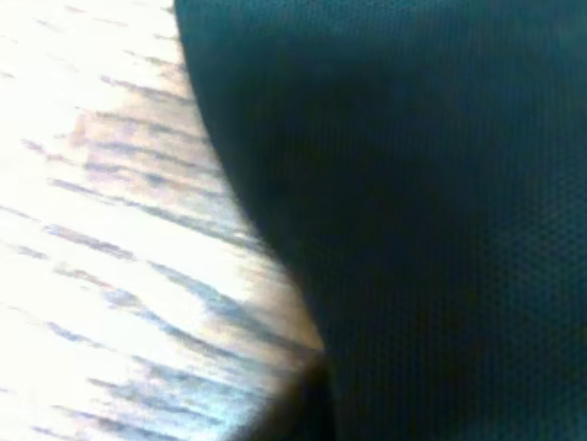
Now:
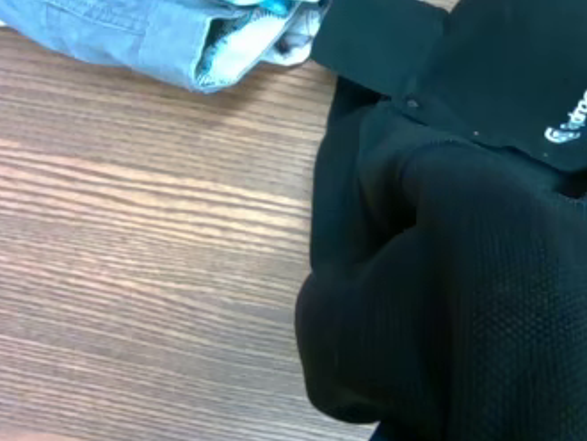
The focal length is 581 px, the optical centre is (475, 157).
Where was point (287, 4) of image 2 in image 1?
out of view
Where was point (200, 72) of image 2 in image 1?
out of view
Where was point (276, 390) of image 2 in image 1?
out of view
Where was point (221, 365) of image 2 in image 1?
out of view
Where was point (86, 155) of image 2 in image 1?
out of view
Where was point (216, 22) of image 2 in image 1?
out of view
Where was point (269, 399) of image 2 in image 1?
out of view
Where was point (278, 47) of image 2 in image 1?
out of view
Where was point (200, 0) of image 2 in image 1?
out of view
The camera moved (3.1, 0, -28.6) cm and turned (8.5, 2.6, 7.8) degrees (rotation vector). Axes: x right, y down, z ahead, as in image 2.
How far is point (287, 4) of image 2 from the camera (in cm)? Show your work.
In image 1: out of view, so can't triangulate
Depth ~ 32.4 cm
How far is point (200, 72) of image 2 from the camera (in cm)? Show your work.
In image 1: out of view, so can't triangulate
Depth ~ 31.8 cm
